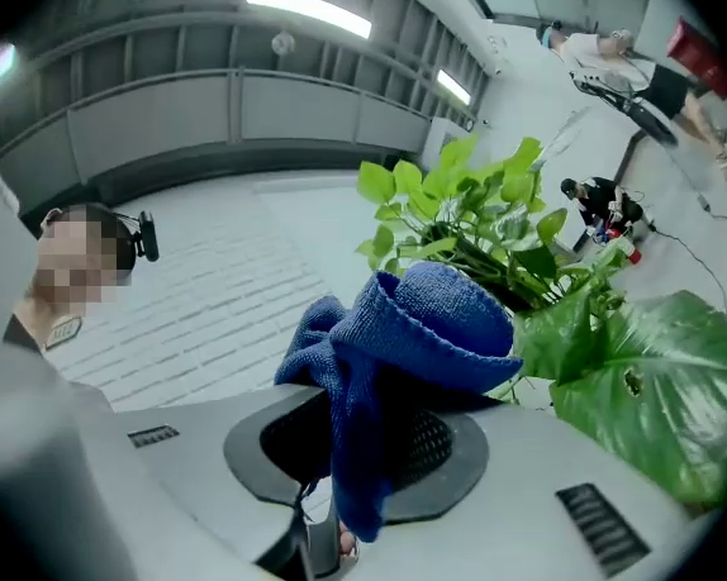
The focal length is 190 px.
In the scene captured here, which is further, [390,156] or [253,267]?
[390,156]

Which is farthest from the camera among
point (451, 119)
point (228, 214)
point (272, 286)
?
point (451, 119)

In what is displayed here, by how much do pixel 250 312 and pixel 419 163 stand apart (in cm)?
320.9

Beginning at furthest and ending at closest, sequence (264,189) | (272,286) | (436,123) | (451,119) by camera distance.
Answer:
(451,119), (436,123), (264,189), (272,286)

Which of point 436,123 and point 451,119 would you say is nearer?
point 436,123

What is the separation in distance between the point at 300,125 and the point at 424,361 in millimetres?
2219

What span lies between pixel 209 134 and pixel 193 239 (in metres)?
1.079

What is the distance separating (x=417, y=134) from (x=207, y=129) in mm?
2729

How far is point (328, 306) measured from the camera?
108mm

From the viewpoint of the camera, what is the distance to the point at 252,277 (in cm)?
74.0

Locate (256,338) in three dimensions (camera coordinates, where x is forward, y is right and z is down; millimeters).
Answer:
(576, -350, 161)

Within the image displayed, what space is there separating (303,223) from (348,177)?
40.67 inches

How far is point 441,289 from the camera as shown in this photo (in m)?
0.091

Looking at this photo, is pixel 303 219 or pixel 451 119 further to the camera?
pixel 451 119

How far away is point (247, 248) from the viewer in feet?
2.801

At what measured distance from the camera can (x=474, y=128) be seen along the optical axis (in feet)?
10.066

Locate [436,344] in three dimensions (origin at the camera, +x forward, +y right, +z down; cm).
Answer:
(7.3, 2.9, 2.2)

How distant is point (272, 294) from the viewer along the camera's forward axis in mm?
710

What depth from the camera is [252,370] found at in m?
0.507

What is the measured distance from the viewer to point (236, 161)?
1544 millimetres

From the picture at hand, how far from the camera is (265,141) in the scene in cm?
154.4

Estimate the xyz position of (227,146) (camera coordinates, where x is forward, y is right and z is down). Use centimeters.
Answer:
(134.0, -133.6, -139.3)

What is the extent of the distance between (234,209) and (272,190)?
0.414 metres
